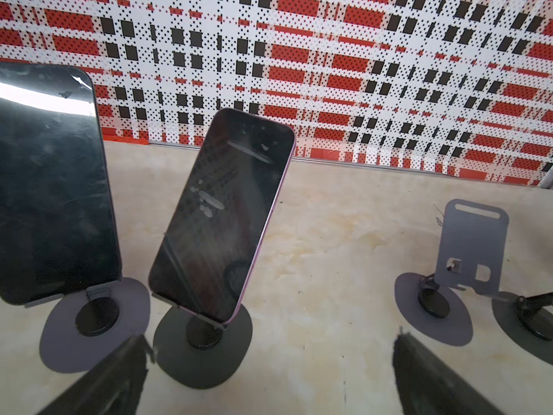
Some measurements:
In the photo, the black phone near (x=35, y=182) appears, relative to the lilac-grey metal stand near (x=470, y=246), more to the left.
Which way the black phone near (x=35, y=182) moves to reach the purple-edged phone near (x=222, y=218), left or right in the image: right.
the black phone near (x=35, y=182) is the destination; in depth from the camera, the lilac-grey metal stand near (x=470, y=246) goes closer
Vertical direction of the black phone near (x=35, y=182) from the lilac-grey metal stand near (x=470, y=246) in the frame: up
